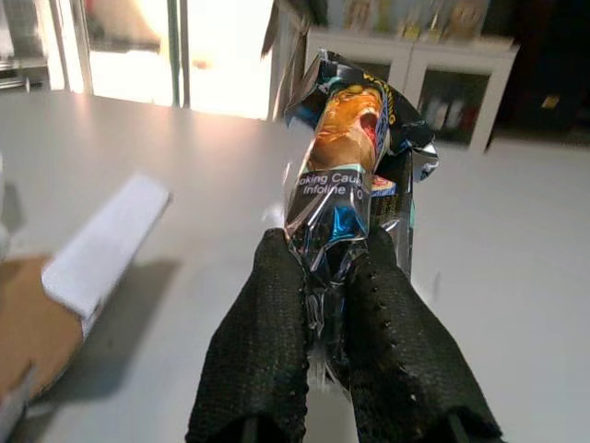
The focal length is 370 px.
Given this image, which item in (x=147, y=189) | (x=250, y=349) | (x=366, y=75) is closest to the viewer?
(x=250, y=349)

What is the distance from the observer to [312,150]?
0.11 meters

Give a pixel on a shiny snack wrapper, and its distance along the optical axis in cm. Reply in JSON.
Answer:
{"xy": [345, 156], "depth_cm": 9.7}

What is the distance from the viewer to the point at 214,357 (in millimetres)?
62

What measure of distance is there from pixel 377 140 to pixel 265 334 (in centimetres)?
7.3

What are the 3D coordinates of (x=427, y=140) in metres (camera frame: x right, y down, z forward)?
(0.046, -0.026, 0.129)

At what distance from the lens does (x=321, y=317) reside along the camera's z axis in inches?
3.19

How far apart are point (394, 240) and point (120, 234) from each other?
4.20 inches

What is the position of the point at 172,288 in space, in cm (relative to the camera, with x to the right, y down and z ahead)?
(-6.7, 3.9, 20.5)

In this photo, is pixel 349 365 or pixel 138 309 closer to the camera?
pixel 349 365

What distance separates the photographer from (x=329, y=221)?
0.08 metres

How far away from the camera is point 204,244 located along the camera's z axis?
9.76 inches

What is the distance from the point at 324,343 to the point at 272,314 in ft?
0.08

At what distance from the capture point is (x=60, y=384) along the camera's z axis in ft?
0.47

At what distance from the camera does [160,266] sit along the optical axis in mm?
222

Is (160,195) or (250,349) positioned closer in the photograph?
(250,349)

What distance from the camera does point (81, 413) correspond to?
13.4 centimetres
